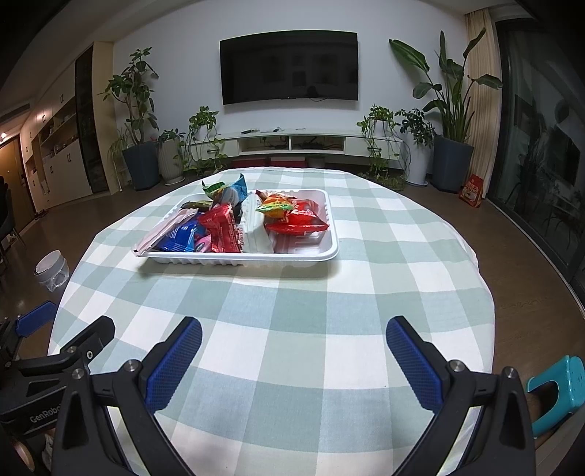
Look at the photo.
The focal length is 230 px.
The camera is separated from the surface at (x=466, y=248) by 32.0 cm.
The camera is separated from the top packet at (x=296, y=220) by 29.0 cm.
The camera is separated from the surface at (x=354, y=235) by 32.6 cm.
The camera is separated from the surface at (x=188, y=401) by 13.9 cm.
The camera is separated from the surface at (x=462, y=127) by 143.1 cm.
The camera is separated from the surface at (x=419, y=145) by 166.0 cm.
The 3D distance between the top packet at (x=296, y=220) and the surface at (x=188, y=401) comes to 24.0 cm.
